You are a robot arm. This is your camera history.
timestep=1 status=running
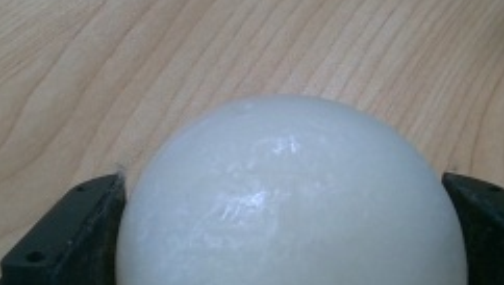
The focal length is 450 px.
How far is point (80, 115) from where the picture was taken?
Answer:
127 millimeters.
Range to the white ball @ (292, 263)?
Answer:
Looks like 65 millimeters.
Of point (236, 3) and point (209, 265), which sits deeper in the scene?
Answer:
Probably point (236, 3).
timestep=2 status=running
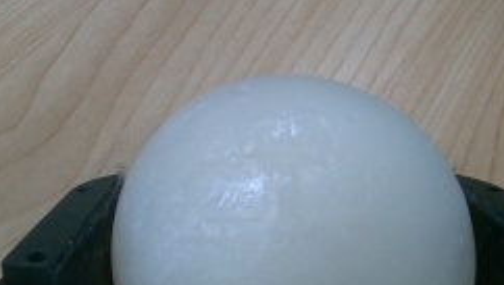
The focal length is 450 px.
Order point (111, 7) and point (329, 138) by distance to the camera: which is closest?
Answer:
It's point (329, 138).
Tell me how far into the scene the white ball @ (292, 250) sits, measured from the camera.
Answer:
It's 65 millimeters away.
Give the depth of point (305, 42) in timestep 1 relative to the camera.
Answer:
144 millimeters or so.
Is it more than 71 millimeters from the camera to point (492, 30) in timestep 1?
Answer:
Yes
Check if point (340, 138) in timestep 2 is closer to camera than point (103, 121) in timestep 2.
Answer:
Yes
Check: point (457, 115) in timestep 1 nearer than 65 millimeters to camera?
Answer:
No
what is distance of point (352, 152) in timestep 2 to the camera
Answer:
Close to 73 millimeters.
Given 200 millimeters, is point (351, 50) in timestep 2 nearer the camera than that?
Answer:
Yes
